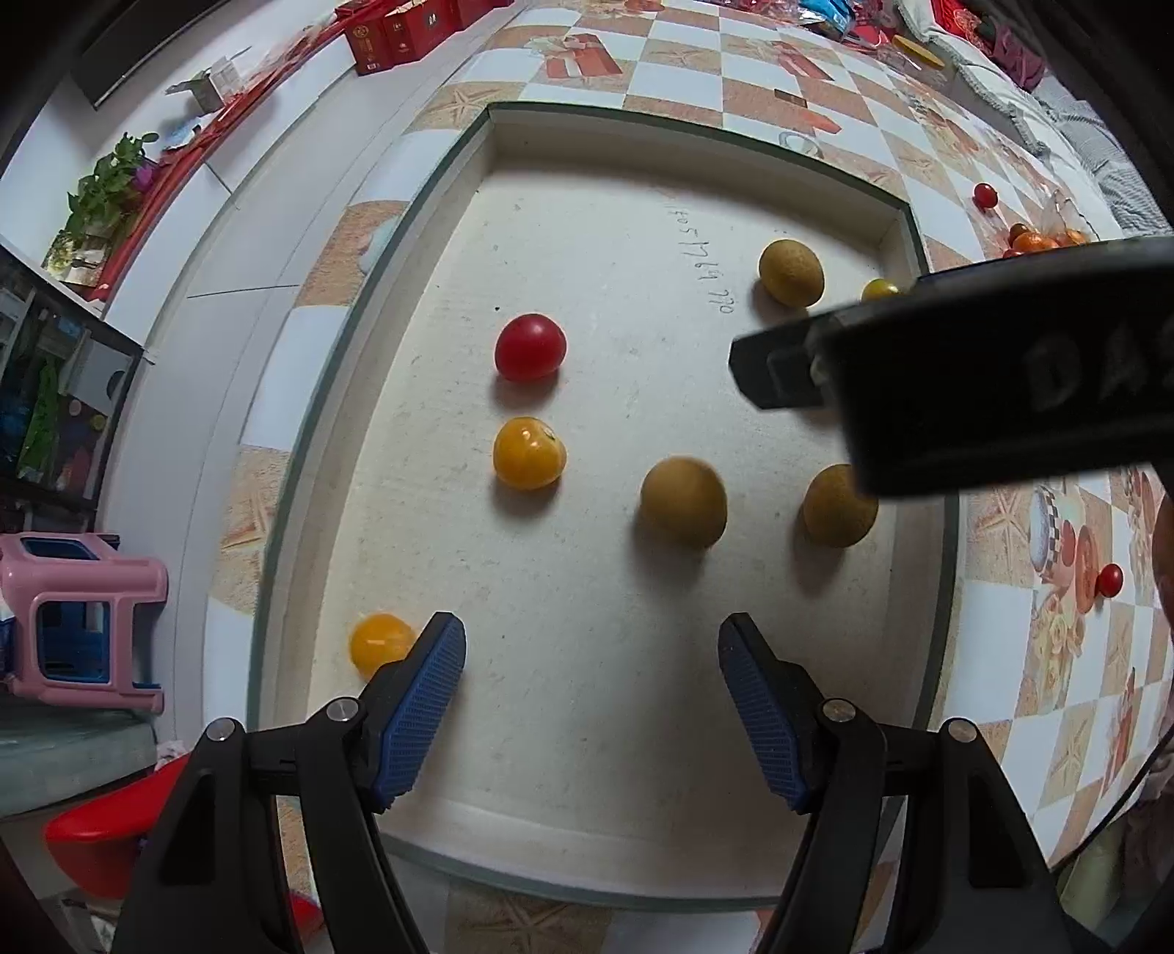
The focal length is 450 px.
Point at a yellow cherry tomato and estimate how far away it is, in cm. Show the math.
Position in the image: (527, 452)
Opposite edges: (493, 453), (566, 453)
Size in the image = 566 - 493 = 73 px
Real size: about 2.2 cm
Distance from the camera = focal length * real size / size in the image = 450 * 2.2 / 73 = 13.6 cm
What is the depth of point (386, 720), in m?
0.07
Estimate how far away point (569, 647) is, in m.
0.14
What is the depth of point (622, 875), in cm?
10.8
